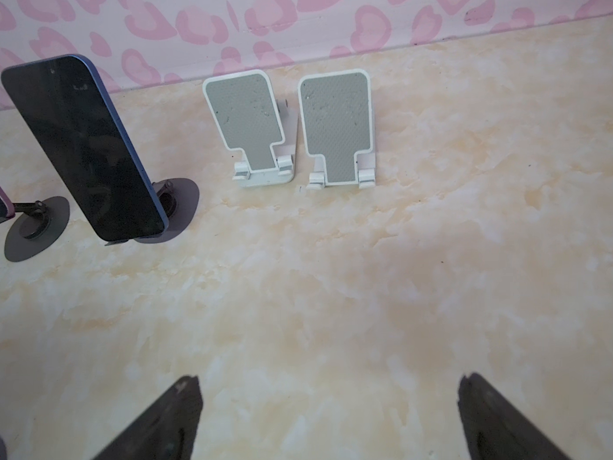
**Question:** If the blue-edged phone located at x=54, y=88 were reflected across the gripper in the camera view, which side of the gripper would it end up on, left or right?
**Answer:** right

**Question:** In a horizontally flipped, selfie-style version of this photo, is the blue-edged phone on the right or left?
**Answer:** right

